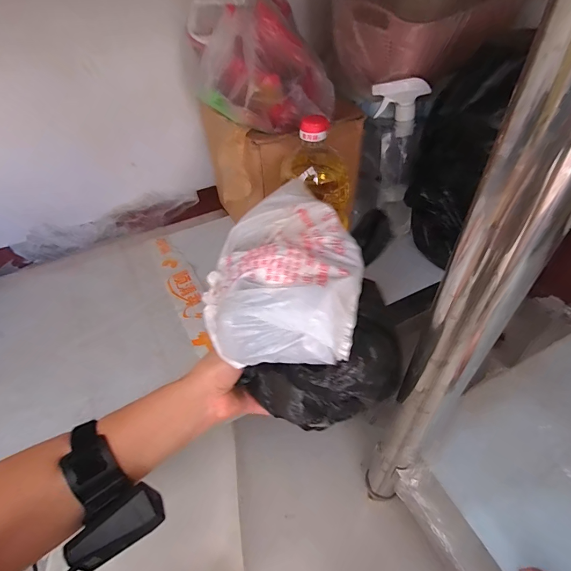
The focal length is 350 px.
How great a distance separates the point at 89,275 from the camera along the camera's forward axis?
673mm

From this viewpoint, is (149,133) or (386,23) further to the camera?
(149,133)

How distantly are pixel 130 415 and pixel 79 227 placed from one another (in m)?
0.624

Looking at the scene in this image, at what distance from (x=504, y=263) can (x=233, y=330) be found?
196 millimetres

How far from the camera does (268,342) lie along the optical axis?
30.5 cm

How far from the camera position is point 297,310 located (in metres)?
0.284

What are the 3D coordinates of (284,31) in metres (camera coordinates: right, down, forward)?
(-0.002, -0.349, 0.482)

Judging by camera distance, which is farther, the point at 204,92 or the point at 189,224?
the point at 189,224

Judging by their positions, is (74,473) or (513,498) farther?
(513,498)

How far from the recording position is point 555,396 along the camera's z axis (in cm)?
47.3

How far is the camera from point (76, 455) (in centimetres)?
28.8

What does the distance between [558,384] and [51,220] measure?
0.959 m

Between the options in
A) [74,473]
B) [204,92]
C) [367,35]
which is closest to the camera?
[74,473]

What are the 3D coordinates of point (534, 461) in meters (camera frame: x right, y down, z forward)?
(0.302, 0.213, 0.424)

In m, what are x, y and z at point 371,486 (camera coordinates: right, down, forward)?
(0.128, 0.302, 0.526)

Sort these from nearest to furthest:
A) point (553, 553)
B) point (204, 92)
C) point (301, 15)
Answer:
point (553, 553)
point (204, 92)
point (301, 15)

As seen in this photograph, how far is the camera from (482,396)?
1.561 feet

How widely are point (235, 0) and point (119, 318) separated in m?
0.503

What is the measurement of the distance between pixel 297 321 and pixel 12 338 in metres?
0.547

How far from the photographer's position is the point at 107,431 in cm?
30.6

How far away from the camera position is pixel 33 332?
57.8 cm

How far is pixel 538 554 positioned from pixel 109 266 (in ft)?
2.494

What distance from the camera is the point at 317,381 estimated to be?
319mm
